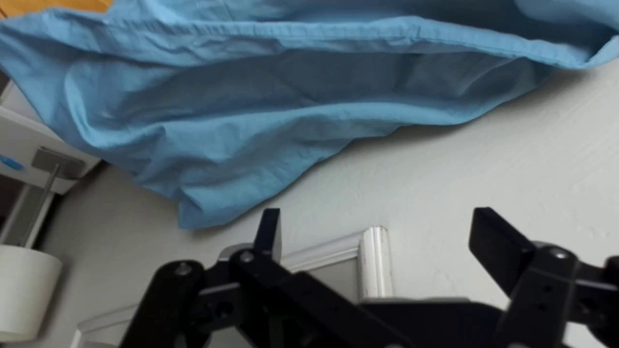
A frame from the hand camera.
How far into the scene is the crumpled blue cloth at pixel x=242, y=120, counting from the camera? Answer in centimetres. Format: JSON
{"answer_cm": 38.7}
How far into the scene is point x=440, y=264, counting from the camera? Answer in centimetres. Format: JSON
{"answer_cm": 32.3}
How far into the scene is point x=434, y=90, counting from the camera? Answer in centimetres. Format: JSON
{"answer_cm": 34.3}
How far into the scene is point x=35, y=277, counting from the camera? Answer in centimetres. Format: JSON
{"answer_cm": 103.4}
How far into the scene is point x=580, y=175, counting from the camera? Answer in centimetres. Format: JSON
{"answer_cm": 27.5}
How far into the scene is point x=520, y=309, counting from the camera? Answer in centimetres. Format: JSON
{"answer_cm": 8.4}
